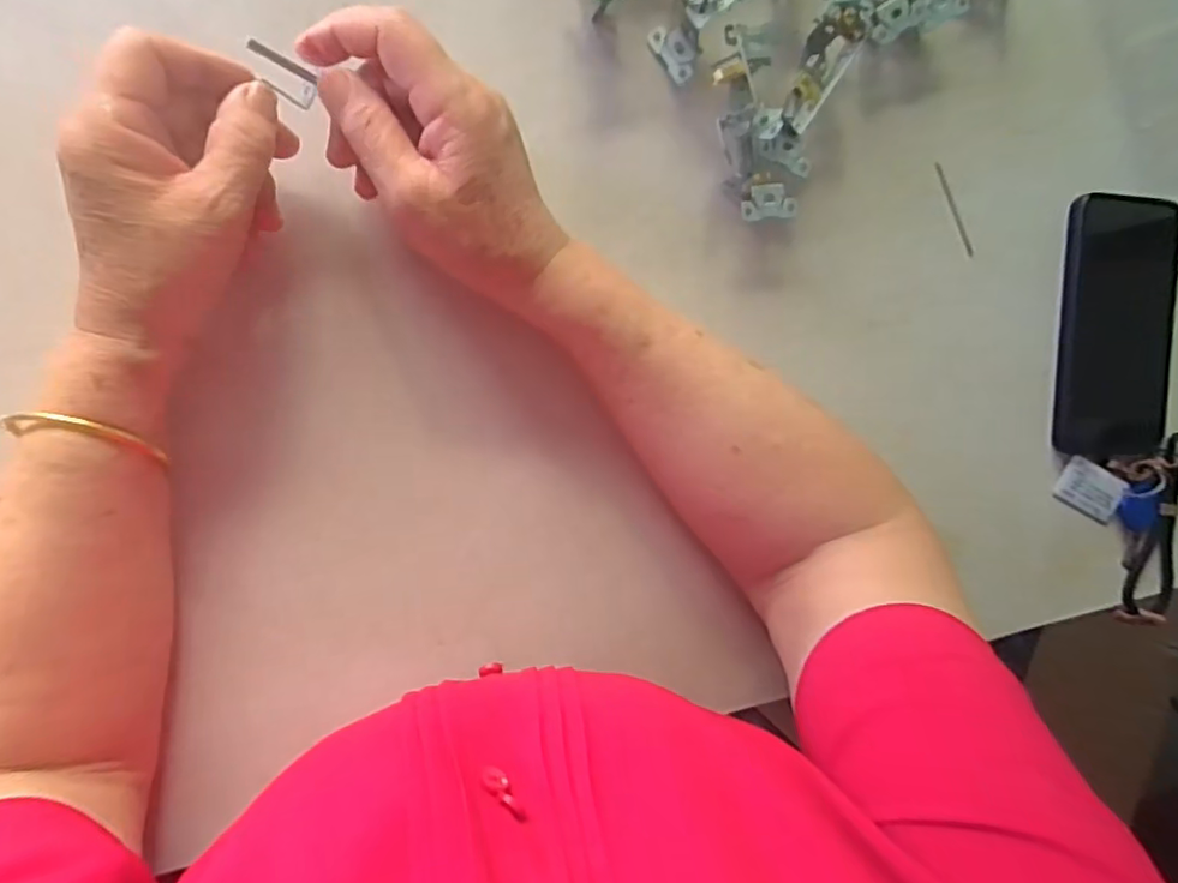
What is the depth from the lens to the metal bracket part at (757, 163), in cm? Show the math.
Opposite edges: (755, 104), (755, 221)
True size across the line of sight ~ 6.7 cm
Size in the image = 221 - 104 = 117 px
Focal length ~ 680 px
Depth = focal length * true size / size in the image = 680 * 6.7 / 117 = 38.9 cm
